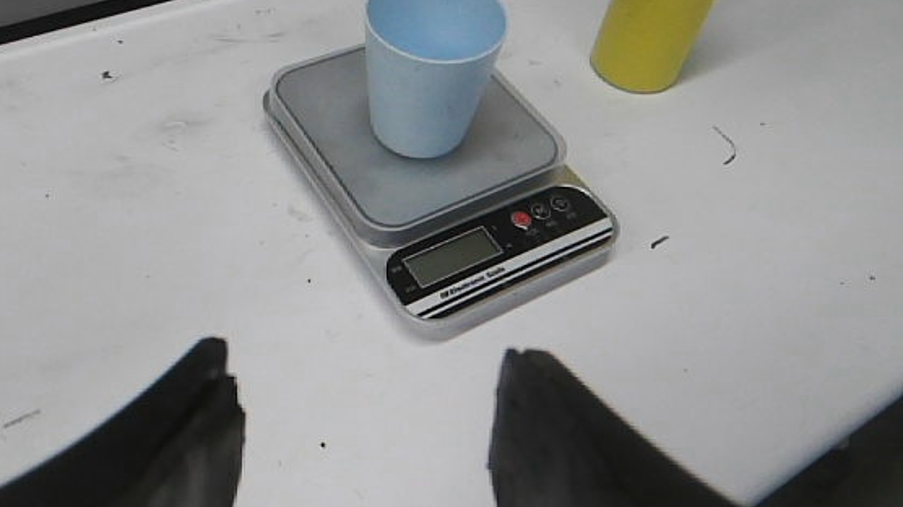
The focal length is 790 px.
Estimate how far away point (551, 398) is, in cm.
9.9
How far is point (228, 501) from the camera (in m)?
0.11
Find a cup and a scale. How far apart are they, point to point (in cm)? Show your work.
Cup: pixel (436, 25), depth ≈ 45.2 cm
Scale: pixel (478, 228), depth ≈ 45.0 cm
Offset across the image ≈ 11.7 cm
Depth offset = 45.2 − 45.0 = 0.2 cm
Distance = √(offset across the image² + depth offset²) = √(11.7² + 0.2²) = 11.7 cm
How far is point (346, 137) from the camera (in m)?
0.47
